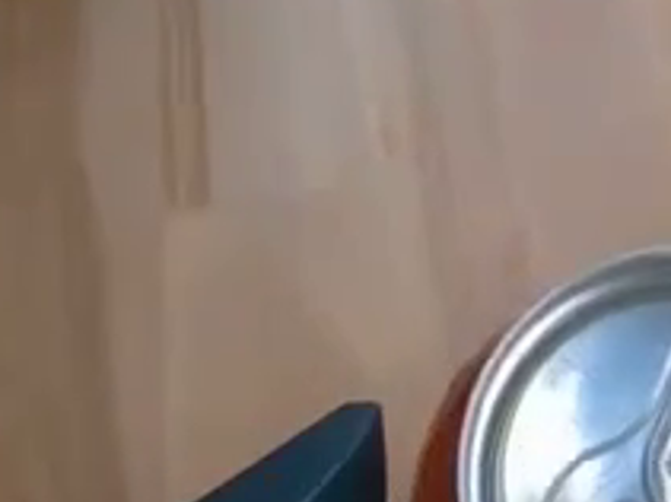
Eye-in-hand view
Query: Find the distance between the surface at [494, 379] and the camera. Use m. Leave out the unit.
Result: 0.105
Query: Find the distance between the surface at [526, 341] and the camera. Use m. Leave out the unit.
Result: 0.106
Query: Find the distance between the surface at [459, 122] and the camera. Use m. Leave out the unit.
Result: 0.266
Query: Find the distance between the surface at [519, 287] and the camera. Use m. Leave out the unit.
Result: 0.241
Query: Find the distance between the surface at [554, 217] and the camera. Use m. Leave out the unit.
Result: 0.249
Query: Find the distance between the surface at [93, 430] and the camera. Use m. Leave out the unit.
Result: 0.237
